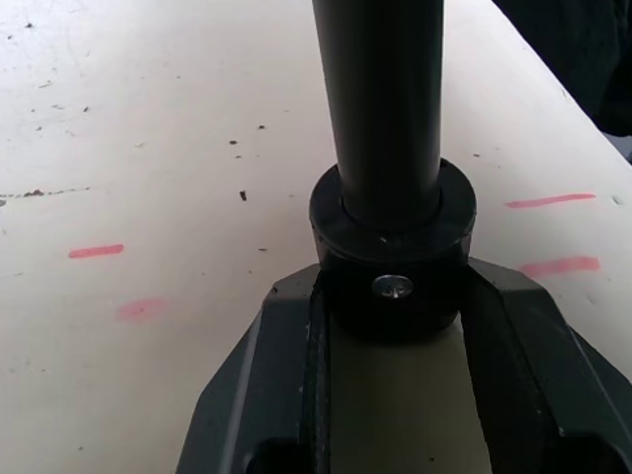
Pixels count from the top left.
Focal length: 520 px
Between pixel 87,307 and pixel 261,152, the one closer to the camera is pixel 87,307.
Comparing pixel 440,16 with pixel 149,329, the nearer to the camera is pixel 440,16.
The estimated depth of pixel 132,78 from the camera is 7 inches.
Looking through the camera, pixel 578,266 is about 4 inches away.
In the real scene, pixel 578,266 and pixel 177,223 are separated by 4 inches, point to point.
